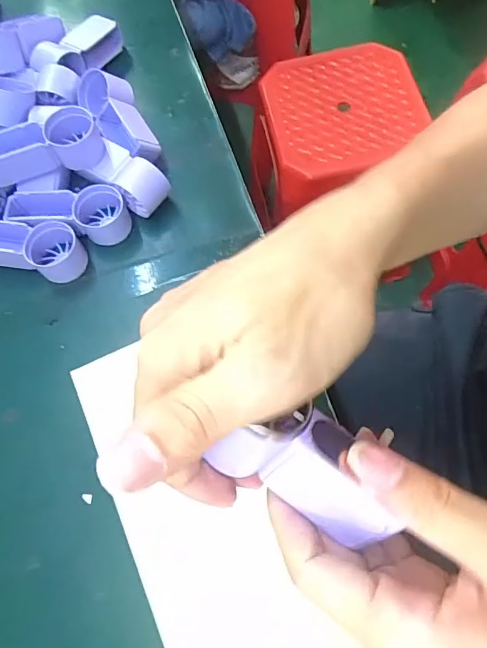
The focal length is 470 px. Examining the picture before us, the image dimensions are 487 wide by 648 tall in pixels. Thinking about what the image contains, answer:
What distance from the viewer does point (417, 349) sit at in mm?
485

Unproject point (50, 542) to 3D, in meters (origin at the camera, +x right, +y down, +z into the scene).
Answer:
(-0.127, 0.144, 0.322)

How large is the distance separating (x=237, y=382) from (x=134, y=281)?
25.2cm

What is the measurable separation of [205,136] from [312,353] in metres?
0.330

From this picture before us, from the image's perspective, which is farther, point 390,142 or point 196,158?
point 390,142

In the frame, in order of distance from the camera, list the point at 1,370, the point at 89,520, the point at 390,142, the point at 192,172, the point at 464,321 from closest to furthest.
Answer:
the point at 89,520, the point at 1,370, the point at 192,172, the point at 464,321, the point at 390,142

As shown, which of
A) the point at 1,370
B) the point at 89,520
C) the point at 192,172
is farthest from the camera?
the point at 192,172

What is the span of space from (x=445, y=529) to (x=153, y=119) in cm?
40.6

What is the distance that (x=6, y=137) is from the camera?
0.367 meters

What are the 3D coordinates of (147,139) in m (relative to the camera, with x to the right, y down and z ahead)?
(-0.083, -0.160, 0.405)

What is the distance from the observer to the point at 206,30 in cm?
104.3

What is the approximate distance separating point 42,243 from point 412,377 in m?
0.366

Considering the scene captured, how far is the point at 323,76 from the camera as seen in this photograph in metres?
0.854

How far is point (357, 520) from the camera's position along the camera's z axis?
0.650 feet

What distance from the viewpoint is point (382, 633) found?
0.169 meters

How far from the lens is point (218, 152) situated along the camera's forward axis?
0.419 metres

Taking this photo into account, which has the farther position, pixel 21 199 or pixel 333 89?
pixel 333 89

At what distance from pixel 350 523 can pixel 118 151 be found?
13.09 inches

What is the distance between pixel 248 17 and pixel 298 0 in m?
0.176

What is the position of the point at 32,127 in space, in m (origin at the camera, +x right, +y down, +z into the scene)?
(-0.166, -0.155, 0.369)

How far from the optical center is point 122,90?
41.7 cm

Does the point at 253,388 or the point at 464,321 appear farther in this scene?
the point at 464,321

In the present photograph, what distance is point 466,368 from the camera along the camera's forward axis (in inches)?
17.99
